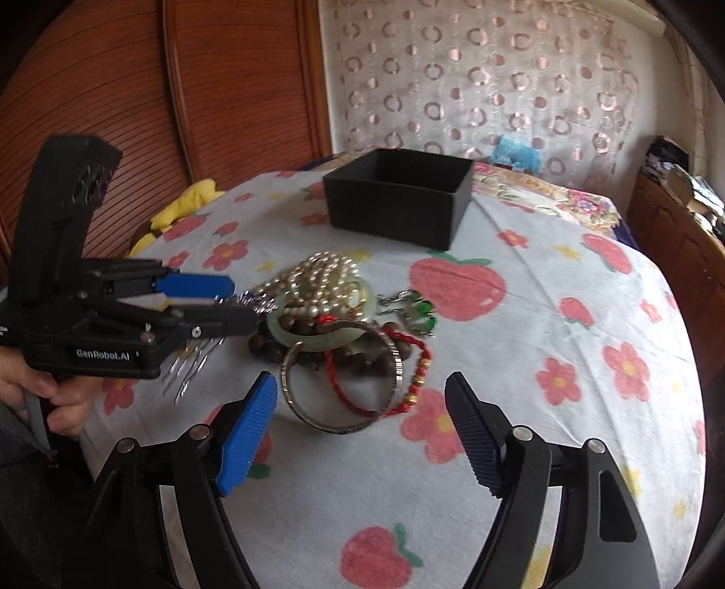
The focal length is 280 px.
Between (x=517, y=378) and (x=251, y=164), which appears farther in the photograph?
(x=251, y=164)

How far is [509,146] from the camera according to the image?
154.4cm

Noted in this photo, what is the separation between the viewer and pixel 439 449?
12.3 centimetres

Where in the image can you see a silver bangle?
(344, 378)

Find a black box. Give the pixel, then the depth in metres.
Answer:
[399,199], 0.224 metres

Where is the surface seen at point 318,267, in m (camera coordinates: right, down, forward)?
(-0.032, -0.028, 0.204)

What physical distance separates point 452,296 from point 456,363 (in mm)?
59

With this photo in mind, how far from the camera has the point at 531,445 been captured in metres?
0.064

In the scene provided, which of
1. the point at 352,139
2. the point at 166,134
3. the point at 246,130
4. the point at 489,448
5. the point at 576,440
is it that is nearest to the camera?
the point at 489,448

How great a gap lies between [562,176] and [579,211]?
89.1cm

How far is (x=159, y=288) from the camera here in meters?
0.157

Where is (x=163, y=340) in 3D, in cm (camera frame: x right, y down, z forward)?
(-8.6, 1.5, 9.8)

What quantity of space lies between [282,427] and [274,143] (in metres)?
1.227

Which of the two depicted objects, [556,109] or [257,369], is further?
[556,109]

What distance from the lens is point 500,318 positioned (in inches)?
7.05

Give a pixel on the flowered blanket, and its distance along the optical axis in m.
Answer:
(566, 317), 0.173 m

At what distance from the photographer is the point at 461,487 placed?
0.351ft

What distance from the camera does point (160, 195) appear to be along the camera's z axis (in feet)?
2.274

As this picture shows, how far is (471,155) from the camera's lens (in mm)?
1744

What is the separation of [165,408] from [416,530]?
167 millimetres
